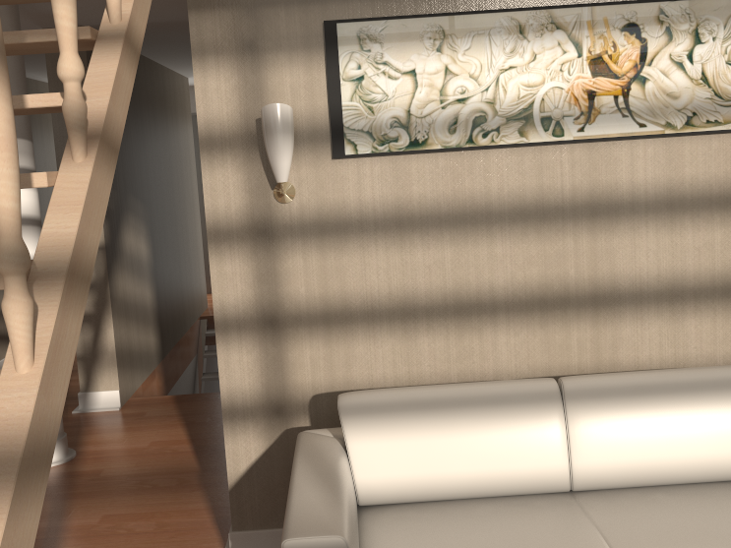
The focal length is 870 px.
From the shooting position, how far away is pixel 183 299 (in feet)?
25.9

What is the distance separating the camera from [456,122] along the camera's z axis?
3145 millimetres

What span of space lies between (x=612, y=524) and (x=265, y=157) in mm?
1685

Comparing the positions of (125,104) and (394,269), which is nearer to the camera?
(125,104)

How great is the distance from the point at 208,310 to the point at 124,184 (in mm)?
3203

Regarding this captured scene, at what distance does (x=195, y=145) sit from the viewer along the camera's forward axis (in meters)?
9.98

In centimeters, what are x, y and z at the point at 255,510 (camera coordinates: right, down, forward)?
(-42, 90, 334)

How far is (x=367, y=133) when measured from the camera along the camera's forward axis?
3.14 meters

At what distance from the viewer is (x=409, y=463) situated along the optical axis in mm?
2809

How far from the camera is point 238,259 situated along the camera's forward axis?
320 cm

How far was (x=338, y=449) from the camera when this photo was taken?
2836mm

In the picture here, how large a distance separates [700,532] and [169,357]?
5324mm

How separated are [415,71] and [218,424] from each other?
2.76 meters

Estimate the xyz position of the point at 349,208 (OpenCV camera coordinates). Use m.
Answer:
(-0.06, -0.24, 3.19)

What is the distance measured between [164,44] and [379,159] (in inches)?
147

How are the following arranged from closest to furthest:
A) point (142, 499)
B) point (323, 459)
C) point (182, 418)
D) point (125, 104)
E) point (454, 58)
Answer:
point (125, 104) → point (323, 459) → point (454, 58) → point (142, 499) → point (182, 418)

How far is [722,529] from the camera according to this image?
98.1 inches

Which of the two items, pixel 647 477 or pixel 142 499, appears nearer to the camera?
pixel 647 477

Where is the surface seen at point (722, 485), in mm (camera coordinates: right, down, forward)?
(1136, 672, 2813)

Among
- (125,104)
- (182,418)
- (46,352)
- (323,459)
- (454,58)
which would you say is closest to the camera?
(46,352)

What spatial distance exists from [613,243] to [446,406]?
0.94 meters

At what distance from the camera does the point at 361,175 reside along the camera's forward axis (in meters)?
3.17

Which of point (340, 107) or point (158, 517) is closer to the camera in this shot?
point (340, 107)
